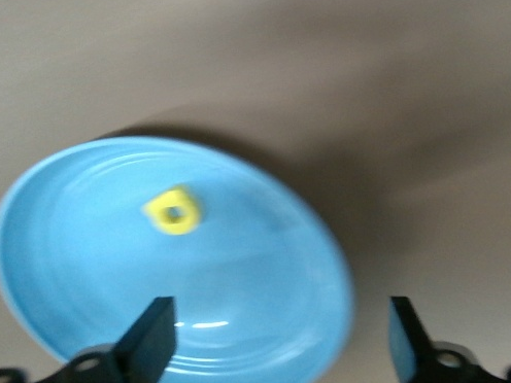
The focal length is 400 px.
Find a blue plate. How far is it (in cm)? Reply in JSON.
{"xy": [79, 267], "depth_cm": 23.8}
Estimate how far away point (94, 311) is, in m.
0.249
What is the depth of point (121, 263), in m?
0.236
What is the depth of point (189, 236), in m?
0.224
